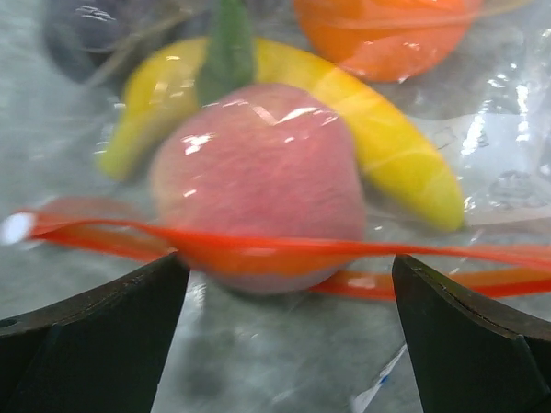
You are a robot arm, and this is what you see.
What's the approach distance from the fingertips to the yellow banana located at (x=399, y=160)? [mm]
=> roughly 32 mm
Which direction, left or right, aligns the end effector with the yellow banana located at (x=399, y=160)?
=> right
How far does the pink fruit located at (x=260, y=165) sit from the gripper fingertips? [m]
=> roughly 0.042 m
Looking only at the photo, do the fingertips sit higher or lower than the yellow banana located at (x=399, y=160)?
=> lower
